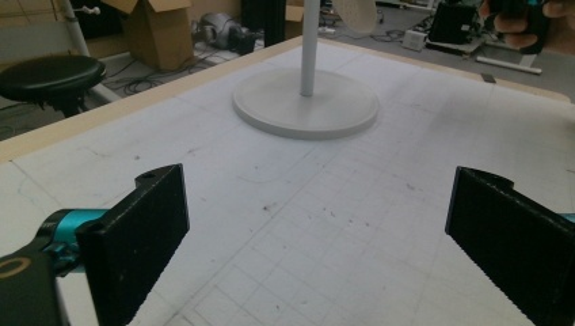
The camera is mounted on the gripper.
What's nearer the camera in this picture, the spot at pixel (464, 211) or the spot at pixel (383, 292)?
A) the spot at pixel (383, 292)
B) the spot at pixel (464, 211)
B) the spot at pixel (464, 211)
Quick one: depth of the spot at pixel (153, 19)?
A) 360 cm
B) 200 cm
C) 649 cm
B) 200 cm
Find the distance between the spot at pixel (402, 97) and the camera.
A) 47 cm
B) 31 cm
A) 47 cm
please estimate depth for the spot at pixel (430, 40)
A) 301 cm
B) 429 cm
A) 301 cm
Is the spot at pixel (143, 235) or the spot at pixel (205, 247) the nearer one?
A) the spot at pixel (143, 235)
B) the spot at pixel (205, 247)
A) the spot at pixel (143, 235)
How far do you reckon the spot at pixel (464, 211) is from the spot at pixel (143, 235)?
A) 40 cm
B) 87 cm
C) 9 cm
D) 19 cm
C) 9 cm
